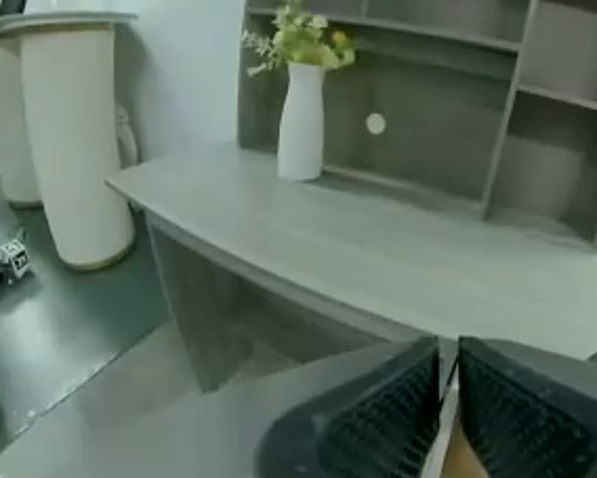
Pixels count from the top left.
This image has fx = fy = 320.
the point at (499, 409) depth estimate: 0.078 meters.
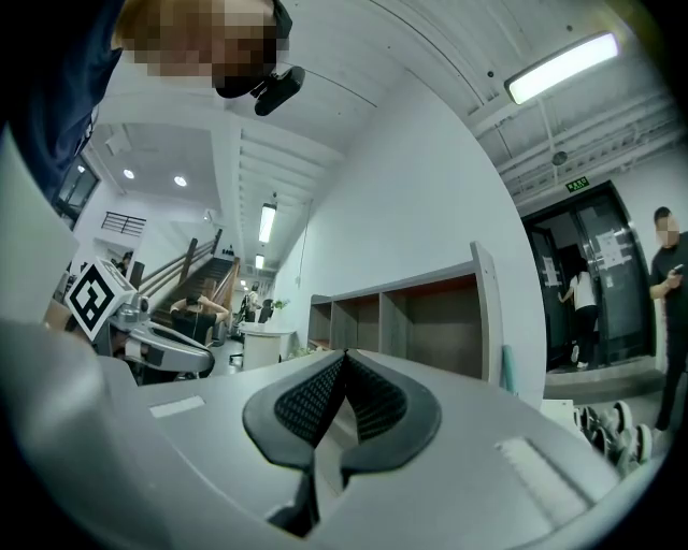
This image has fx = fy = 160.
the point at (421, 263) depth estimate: 0.495 meters.
